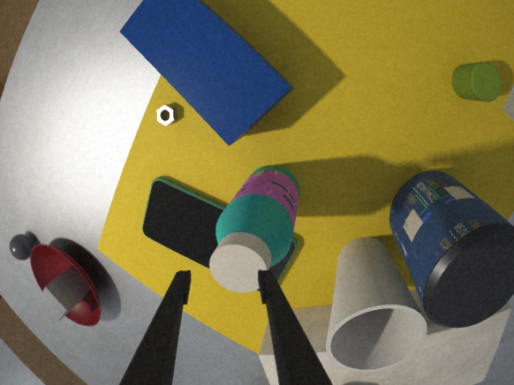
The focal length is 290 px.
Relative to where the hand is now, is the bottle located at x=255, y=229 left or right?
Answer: right
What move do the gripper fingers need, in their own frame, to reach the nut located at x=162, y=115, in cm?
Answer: 6 to the left, then 6 up, then 15 forward
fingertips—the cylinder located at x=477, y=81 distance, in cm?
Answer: 21
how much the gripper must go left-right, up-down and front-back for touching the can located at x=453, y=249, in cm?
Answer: 12 to the right, then 0 up, then 1 back
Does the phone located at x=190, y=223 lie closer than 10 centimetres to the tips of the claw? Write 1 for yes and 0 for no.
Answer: 0
